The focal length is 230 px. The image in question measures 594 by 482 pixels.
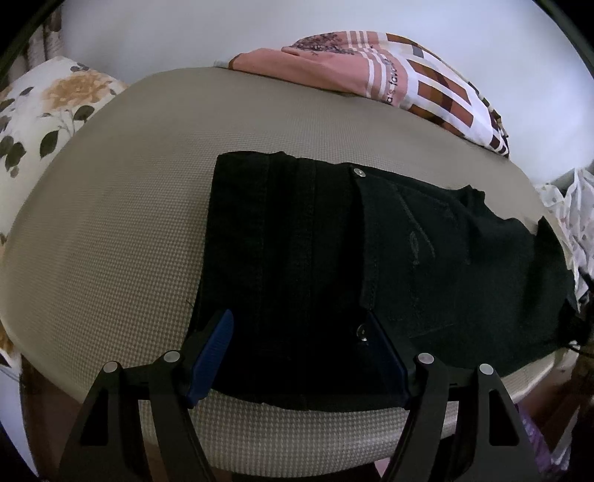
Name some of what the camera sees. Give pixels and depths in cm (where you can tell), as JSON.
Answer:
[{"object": "floral pillow", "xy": [45, 122]}, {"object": "beige textured cushion", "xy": [111, 230], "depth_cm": 15.0}]

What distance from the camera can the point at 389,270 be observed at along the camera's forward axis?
0.436 feet

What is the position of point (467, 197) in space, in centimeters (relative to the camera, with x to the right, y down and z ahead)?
(20.0, -6.1, 20.7)

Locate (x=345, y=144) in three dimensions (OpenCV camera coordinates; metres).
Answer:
(0.057, -0.127, 0.249)

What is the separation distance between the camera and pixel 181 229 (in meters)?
0.16

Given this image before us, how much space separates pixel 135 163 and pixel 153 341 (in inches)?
7.45

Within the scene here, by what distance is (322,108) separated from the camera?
0.29m

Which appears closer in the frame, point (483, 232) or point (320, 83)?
point (483, 232)

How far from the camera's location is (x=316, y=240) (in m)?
0.13

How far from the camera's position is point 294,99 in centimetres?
30.0

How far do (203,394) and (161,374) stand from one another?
0.054 feet

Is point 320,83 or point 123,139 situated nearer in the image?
point 123,139

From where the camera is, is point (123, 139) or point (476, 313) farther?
point (123, 139)

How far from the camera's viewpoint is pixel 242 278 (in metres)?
0.12

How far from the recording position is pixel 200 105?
261 millimetres

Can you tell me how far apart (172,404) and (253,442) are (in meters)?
0.09

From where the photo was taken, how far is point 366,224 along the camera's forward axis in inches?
5.44

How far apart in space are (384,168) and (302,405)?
24.4 centimetres
